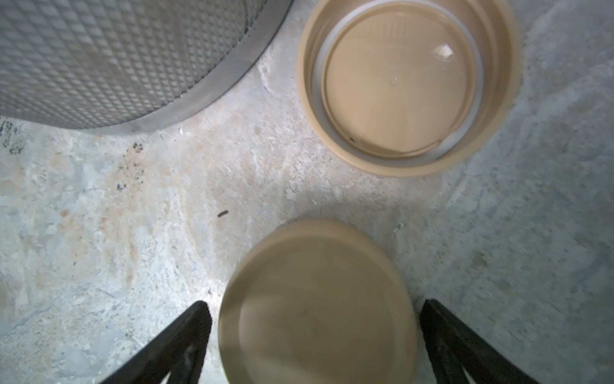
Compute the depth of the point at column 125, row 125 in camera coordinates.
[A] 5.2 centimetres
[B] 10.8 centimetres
B
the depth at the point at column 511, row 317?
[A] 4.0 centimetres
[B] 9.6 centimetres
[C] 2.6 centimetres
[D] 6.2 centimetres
B
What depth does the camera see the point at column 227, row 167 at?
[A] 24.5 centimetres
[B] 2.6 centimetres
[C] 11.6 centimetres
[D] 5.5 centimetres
C
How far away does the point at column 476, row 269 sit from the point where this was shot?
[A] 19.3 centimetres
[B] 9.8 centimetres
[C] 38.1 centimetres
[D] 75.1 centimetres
B
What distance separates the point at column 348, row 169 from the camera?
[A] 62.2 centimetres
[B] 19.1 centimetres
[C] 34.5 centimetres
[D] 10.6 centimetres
D
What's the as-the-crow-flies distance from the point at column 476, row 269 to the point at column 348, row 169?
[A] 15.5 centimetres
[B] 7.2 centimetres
B
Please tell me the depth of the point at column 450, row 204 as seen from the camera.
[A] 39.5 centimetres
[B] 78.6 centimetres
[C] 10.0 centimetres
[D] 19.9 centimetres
C
